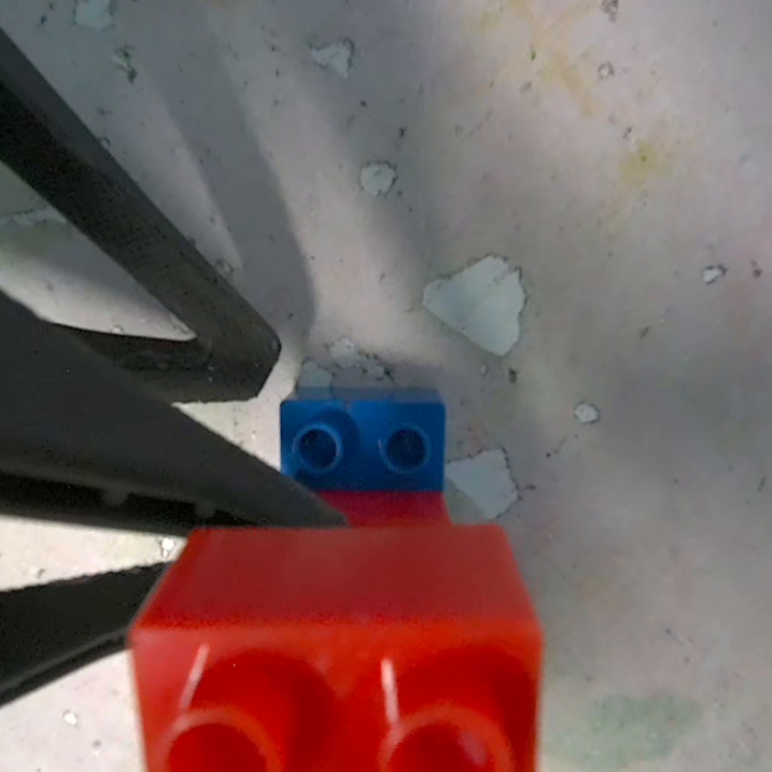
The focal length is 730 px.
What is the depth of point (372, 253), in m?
0.151
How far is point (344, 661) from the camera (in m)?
0.061
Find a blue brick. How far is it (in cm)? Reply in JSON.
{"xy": [366, 437], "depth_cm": 13.8}
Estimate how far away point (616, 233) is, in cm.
14.8
